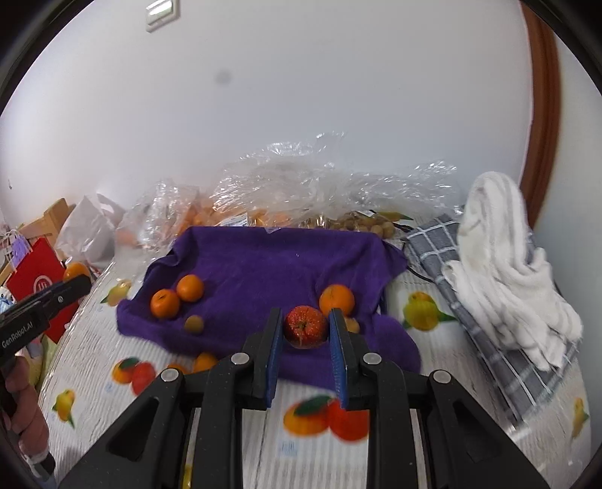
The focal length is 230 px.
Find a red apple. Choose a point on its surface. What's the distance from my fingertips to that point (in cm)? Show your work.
Where the fingertips would meet: at (307, 319), depth ≈ 12.9 cm
Red apple: at (305, 326), depth ≈ 10.9 cm
Ahead = object depth - fingertip depth = 10.9 - 12.9 = -2.0 cm
Right of the fingertips ≈ -0.1 cm
Down from the fingertips ≈ -0.2 cm
Distance = √(ahead² + right² + down²) = √((-2.0)² + (-0.1)² + (-0.2)²) = 2.0 cm
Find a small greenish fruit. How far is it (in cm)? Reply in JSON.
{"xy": [194, 324], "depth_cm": 24.6}
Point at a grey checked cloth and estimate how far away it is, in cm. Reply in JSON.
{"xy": [473, 333], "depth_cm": 20.3}
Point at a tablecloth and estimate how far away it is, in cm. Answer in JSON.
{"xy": [433, 357], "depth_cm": 21.4}
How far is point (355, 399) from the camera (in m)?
0.06
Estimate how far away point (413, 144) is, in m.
0.36
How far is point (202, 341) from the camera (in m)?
0.21
